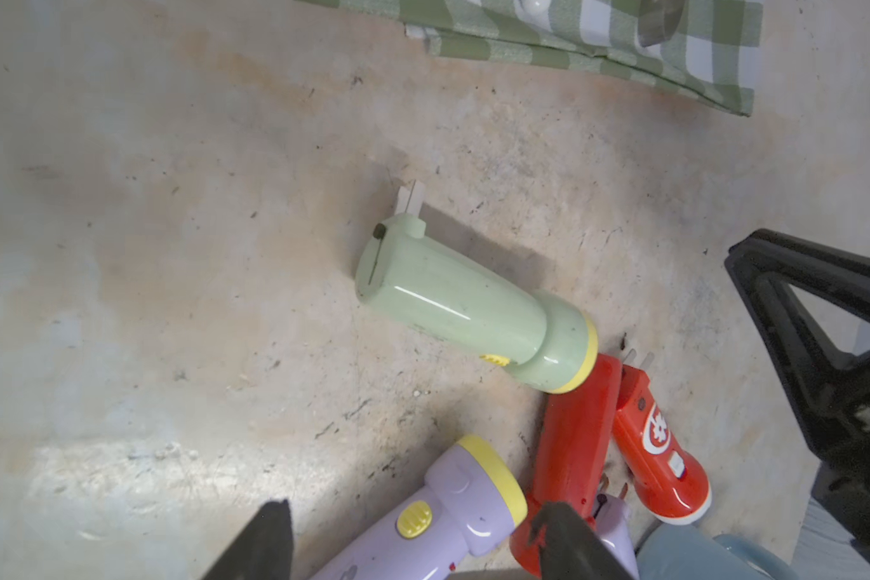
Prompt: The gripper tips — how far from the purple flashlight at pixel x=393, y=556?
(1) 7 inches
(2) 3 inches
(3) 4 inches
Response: (3) 4 inches

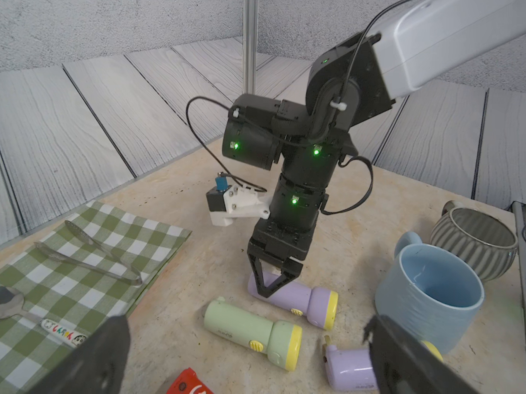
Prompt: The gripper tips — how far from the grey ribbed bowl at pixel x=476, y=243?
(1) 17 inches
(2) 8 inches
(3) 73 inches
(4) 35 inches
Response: (1) 17 inches

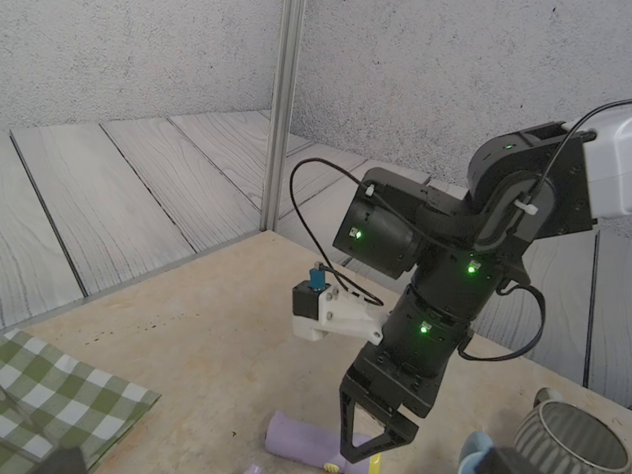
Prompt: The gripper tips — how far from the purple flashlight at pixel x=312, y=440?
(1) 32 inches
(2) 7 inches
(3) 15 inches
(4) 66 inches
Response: (3) 15 inches

